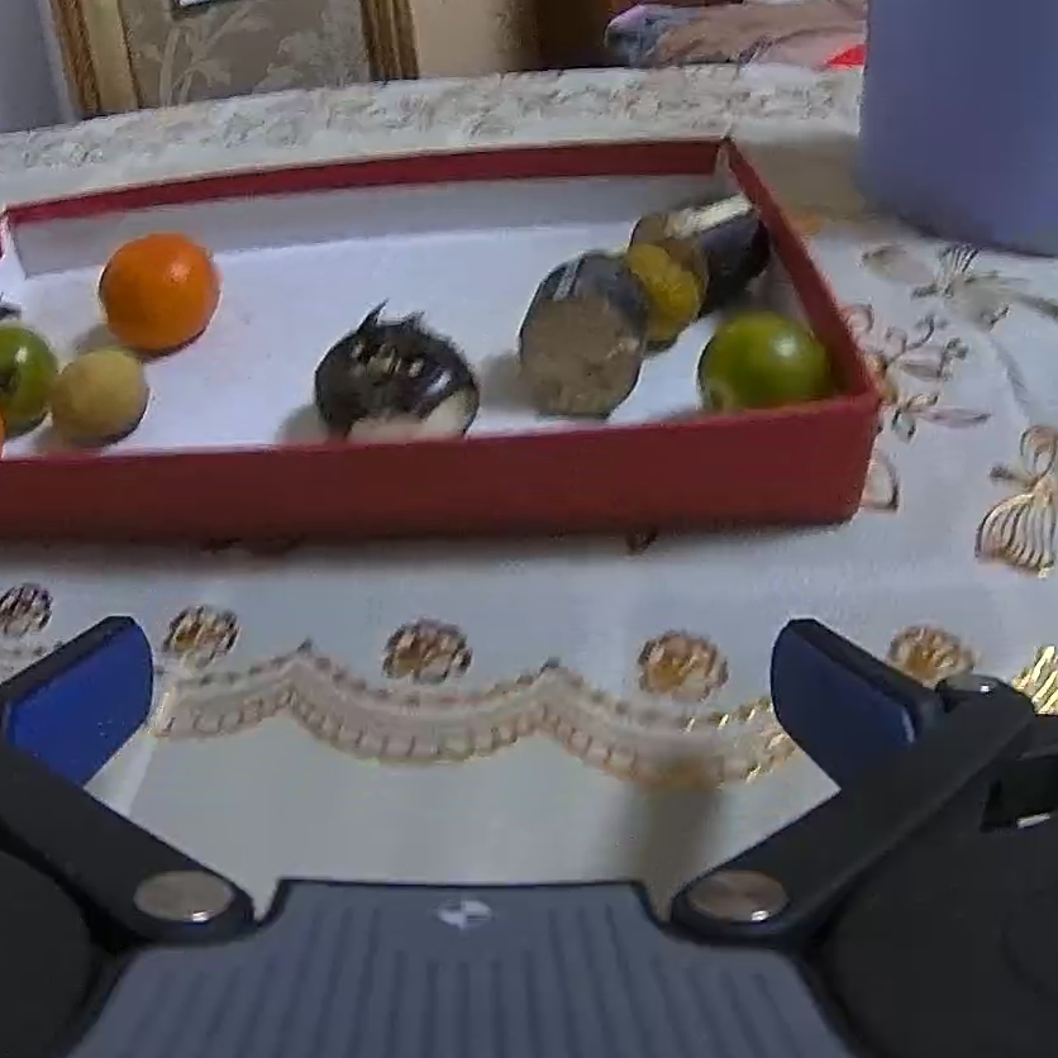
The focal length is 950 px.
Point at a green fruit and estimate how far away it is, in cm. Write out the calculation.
Position in the image: (757, 362)
Endpoints: (699, 363), (827, 356)
Size in the image = √((827 − 699)² + (363 − 356)²) = 128 px
Actual size ≈ 3.2 cm
Depth = focal length × actual size / size in the image = 950 × 3.2 / 128 = 23.8 cm
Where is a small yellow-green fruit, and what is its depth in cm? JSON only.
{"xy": [96, 396], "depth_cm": 25.8}
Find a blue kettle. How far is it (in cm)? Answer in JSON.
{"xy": [1032, 58], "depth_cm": 29.3}
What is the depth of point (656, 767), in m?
0.160
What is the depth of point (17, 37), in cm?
89.3
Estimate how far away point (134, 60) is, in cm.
90.3
